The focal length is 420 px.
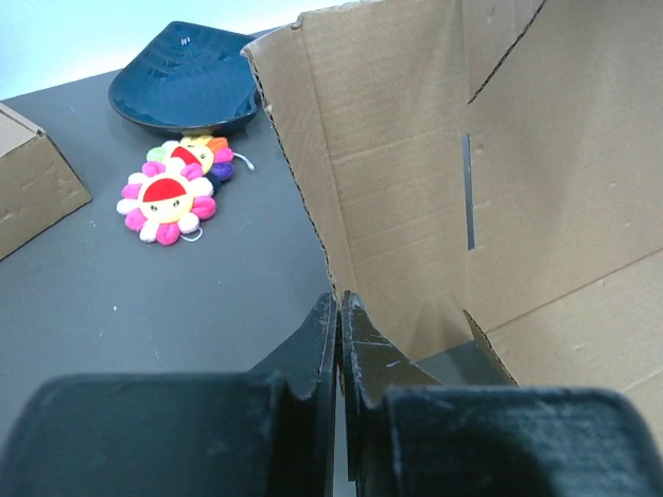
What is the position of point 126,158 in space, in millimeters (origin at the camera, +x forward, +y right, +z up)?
(363, -179, 79)

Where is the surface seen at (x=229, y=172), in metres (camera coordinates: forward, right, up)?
(0.329, -0.080, 0.060)

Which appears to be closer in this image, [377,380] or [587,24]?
[377,380]

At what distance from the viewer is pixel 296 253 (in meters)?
0.285

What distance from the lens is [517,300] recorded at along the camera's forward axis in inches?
9.17

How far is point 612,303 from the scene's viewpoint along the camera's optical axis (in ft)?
0.790

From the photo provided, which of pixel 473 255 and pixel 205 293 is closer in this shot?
pixel 473 255

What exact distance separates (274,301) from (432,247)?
0.367ft

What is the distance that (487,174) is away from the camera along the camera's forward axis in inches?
7.49

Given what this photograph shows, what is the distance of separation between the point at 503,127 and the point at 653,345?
0.504 feet

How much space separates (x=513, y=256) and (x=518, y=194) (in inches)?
1.40

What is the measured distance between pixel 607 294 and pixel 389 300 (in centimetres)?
14.3

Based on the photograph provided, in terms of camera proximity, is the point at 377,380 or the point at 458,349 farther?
the point at 458,349

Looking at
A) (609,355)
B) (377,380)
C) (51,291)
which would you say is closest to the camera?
(377,380)

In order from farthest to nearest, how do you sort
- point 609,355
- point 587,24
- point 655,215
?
1. point 655,215
2. point 609,355
3. point 587,24

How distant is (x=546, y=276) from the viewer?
0.763 feet

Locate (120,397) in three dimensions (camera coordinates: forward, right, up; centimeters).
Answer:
(3.3, -1.7, -1.2)

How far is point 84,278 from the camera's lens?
0.929 feet

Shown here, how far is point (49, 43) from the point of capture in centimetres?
44.9

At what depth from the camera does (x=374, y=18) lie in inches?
5.69

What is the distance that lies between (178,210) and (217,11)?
0.331 metres

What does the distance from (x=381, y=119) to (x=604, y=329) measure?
181 mm

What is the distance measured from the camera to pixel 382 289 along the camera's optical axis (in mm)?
199
